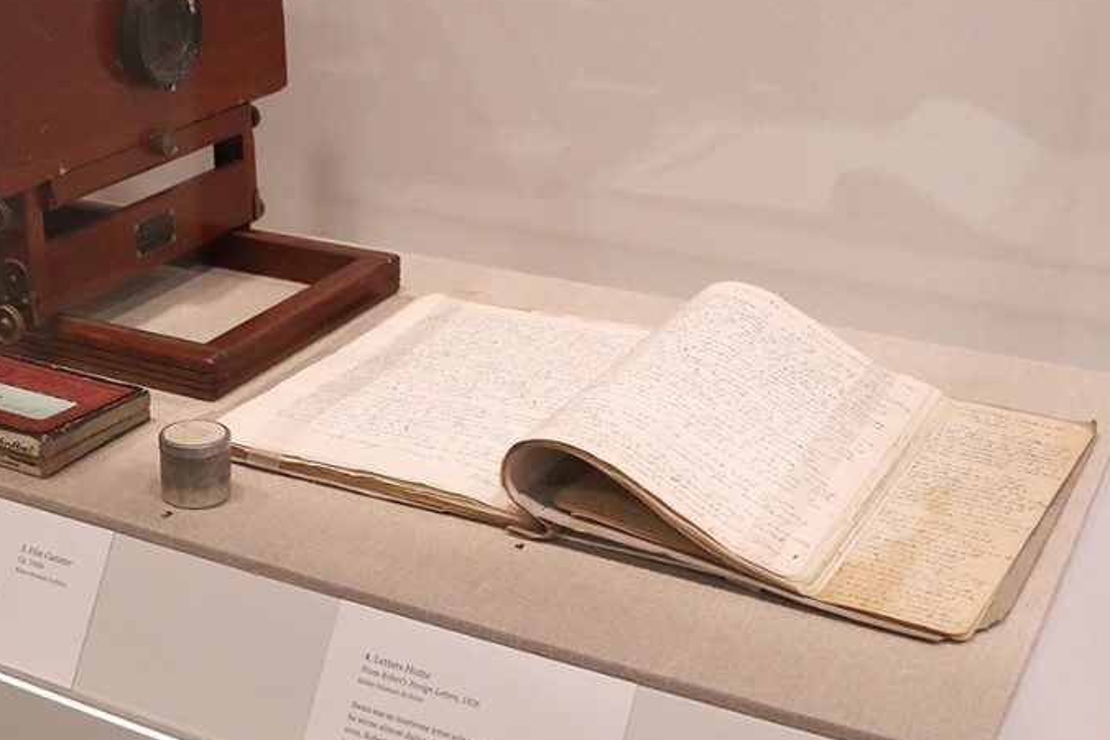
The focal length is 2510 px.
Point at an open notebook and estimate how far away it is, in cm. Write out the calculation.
Location: (688, 449)
Edge pixels: (232, 410), (1053, 505)
Size in pixels = sqrt((1053 - 232)^2 + (505 - 410)^2) = 826 px
Actual size ≈ 45.7 cm
Distance = focal length * actual size / size in pixels = 2510 * 45.7 / 826 = 138.9 cm
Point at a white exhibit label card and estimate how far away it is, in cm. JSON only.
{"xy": [467, 730], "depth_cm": 126.2}
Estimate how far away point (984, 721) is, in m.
1.178
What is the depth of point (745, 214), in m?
1.742
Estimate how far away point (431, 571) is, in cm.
132.9
